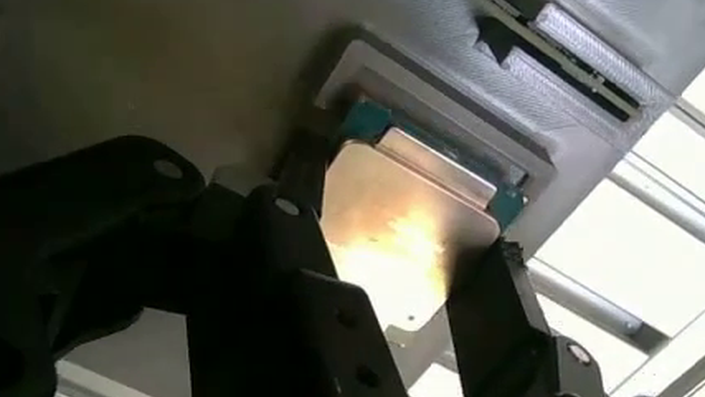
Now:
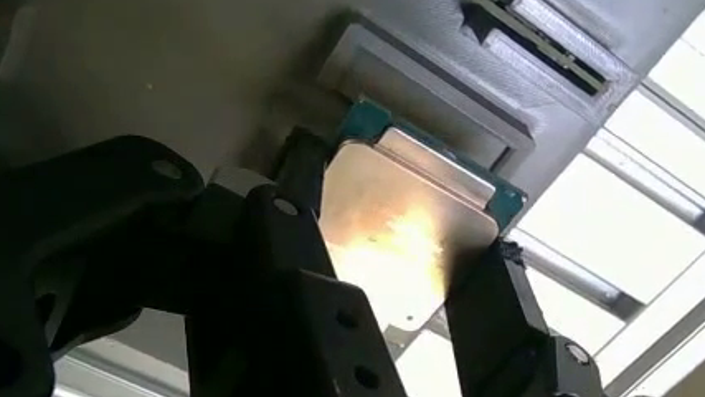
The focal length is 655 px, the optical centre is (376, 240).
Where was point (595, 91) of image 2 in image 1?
[627, 117]
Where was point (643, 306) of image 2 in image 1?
[667, 339]
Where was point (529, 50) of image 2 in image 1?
[553, 70]
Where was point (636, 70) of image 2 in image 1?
[671, 91]
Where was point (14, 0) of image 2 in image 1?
out of view
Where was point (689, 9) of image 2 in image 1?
out of view
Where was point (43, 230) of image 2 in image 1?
on the gripper
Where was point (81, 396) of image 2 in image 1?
out of view
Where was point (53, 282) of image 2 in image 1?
on the gripper
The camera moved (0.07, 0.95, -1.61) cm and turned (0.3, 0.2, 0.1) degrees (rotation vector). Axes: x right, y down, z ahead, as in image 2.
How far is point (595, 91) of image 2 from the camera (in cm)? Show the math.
Match in image 1: (627, 117)
Lens distortion: small
Corrected for the turn = (627, 117) rotated by (-0.3, -0.2, -0.1) degrees = (624, 120)
Disparity in x = 624 - 595 = 29 px
Pixels from centre = 624 - 376 = 248 px
Depth = (focal length * move right - pixels from centre * move ahead) / disparity = (655 * 0.07 - 248 * (-1.61)) / 29 = (45.85 - (-399.28)) / 29 = 445.13 / 29 = 15.3 cm
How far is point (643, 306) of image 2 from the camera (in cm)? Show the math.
Match in image 1: (667, 339)
Lens distortion: small
Corrected for the turn = (667, 339) rotated by (-0.3, -0.2, -0.1) degrees = (665, 342)
Disparity in y = 342 - 306 = 36 px
Pixels from centre = 342 - 240 = 102 px
Depth = (focal length * move down - pixels from centre * move ahead) / disparity = (655 * 0.95 - 102 * (-1.61)) / 36 = (622.25 - (-164.22)) / 36 = 786.47 / 36 = 21.8 cm
